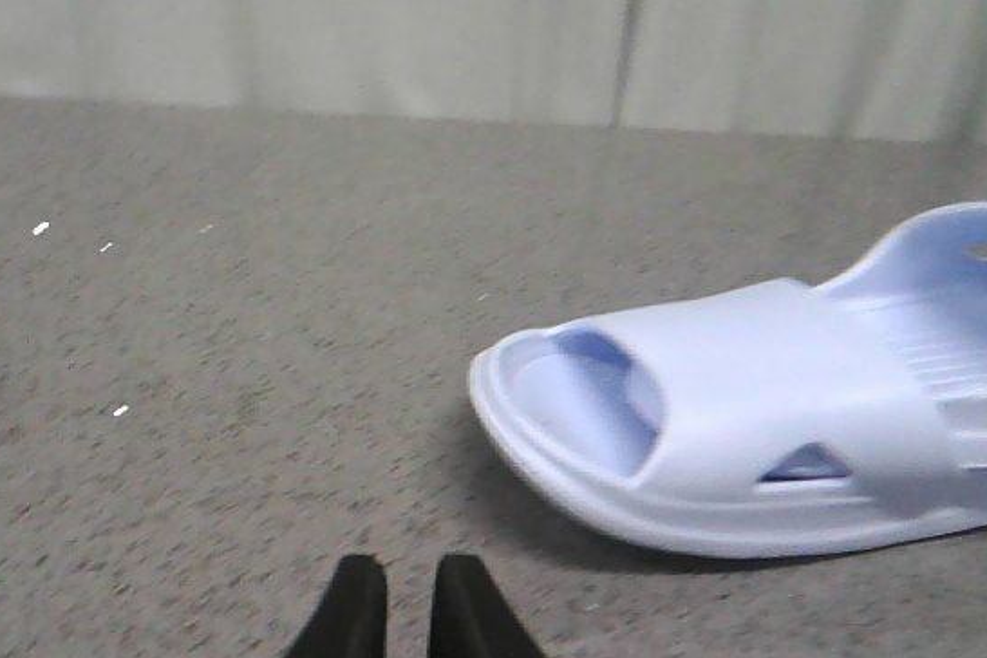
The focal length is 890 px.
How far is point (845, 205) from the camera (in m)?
0.542
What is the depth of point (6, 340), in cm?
32.8
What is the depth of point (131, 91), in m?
0.557
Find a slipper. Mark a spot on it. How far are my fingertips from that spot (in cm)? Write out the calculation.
Where the fingertips would meet: at (410, 618), depth: about 11.6 cm
Slipper: at (776, 418), depth: about 25.1 cm
Forward = object depth - fingertip depth = 25.1 - 11.6 = 13.5 cm
Right of the fingertips: about 10.2 cm
Down from the fingertips: about -1.8 cm
Straight-line distance = sqrt(forward^2 + right^2 + down^2) = sqrt(13.5^2 + 10.2^2 + (-1.8)^2) = 17.0 cm
